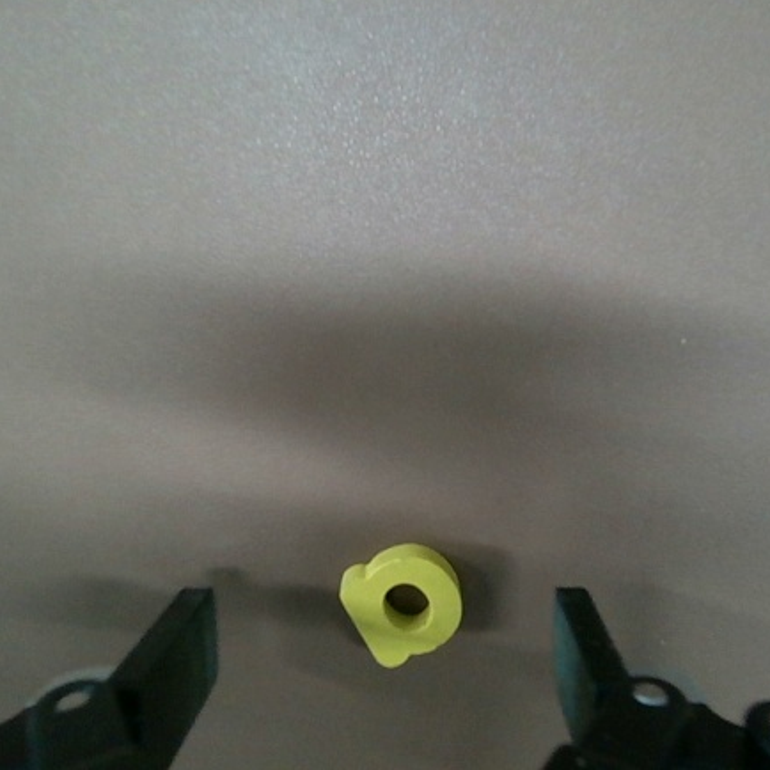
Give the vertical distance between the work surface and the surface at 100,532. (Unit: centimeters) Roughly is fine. about 0 cm
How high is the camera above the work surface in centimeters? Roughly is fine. about 15 cm
